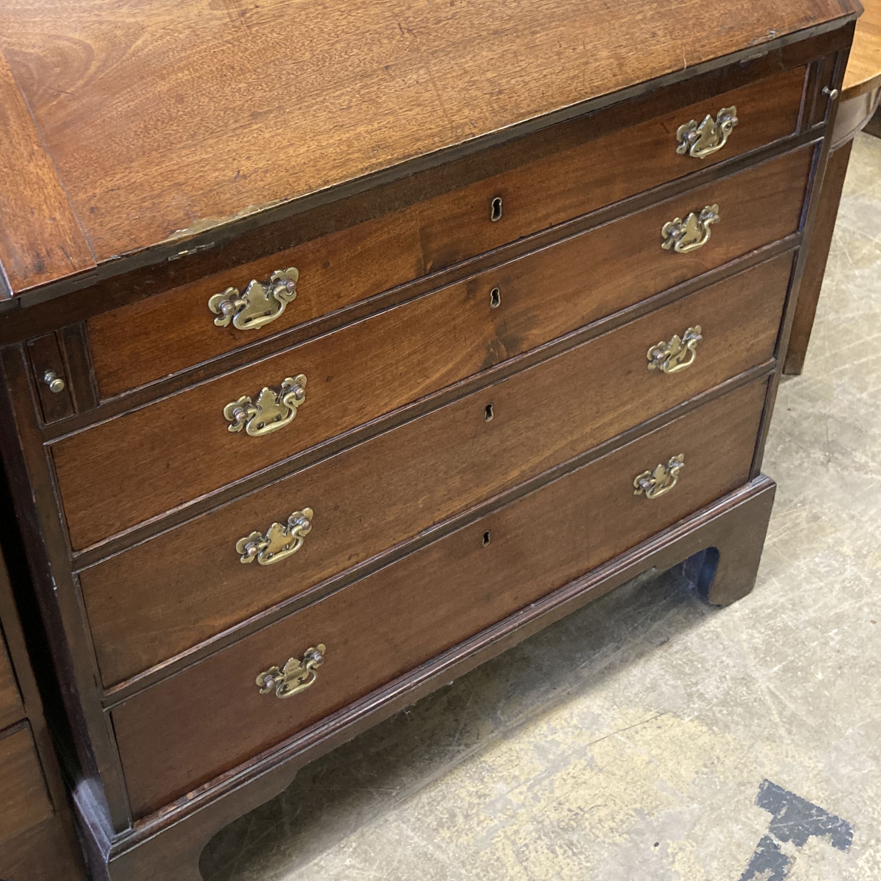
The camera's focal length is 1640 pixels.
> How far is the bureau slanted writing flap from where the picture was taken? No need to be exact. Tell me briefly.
Looks like 1.5 metres.
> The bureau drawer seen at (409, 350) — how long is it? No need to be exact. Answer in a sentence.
I'd say 0.8 metres.
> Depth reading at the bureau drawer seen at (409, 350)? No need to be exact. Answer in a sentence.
It's roughly 1.7 metres from the lens.
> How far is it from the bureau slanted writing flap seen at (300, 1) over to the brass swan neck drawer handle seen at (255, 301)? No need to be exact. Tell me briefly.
Looks like 0.3 metres.
